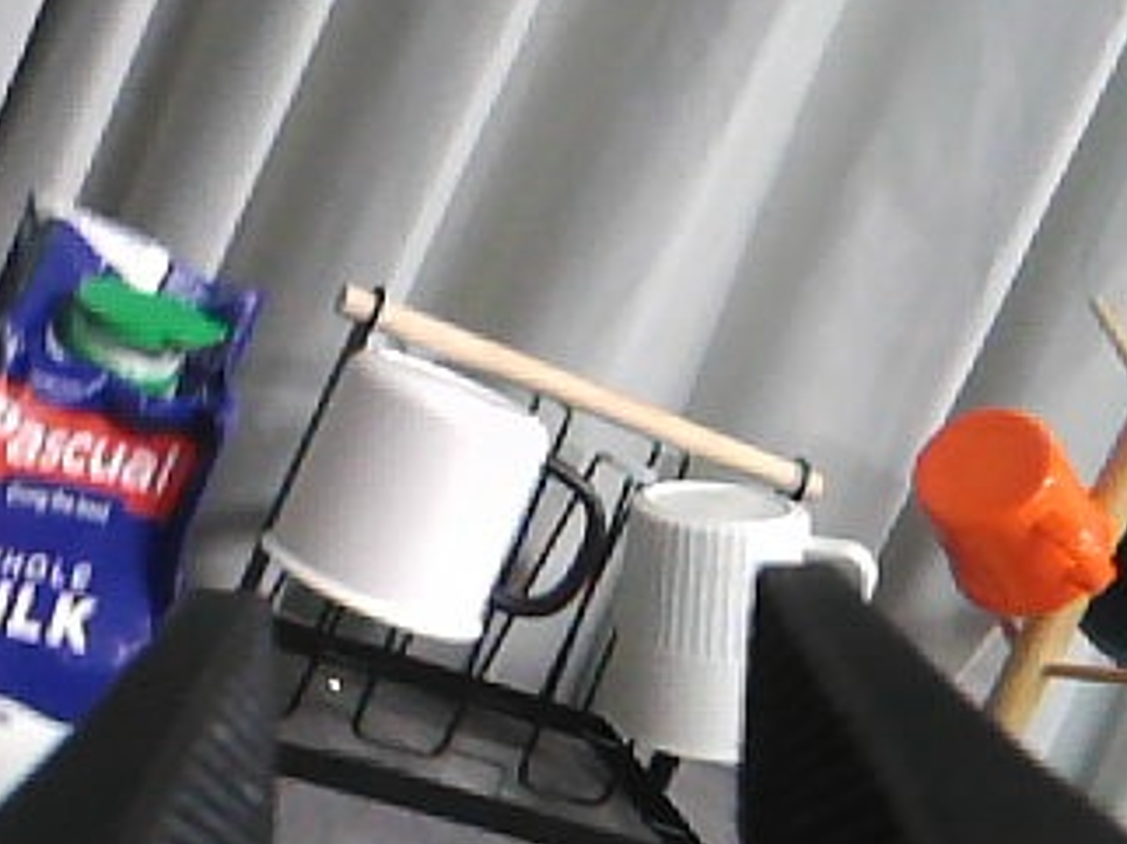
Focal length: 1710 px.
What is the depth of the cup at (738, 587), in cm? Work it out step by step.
True size ≈ 11.1 cm
Edge pixels: (683, 755), (769, 496)
Apparent size = √((769 - 683)² + (755 - 496)²) = 273 px
Depth = focal length · true size / apparent size = 1710 · 11.1 / 273 = 69.5 cm
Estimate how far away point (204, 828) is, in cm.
9.4
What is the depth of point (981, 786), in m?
0.085
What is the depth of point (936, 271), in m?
0.883
